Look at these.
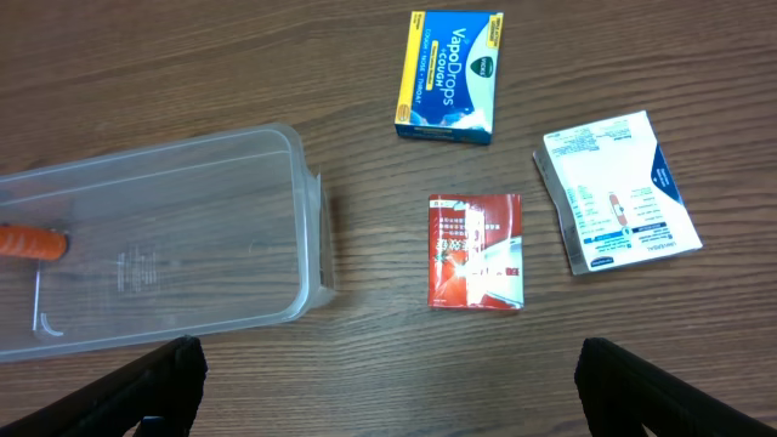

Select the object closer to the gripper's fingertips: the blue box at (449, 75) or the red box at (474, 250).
the red box
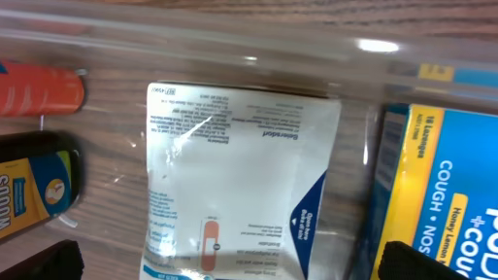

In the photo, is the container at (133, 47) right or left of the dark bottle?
right
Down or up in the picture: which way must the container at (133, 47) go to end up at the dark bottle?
down
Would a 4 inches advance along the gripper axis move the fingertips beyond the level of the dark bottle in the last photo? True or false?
true
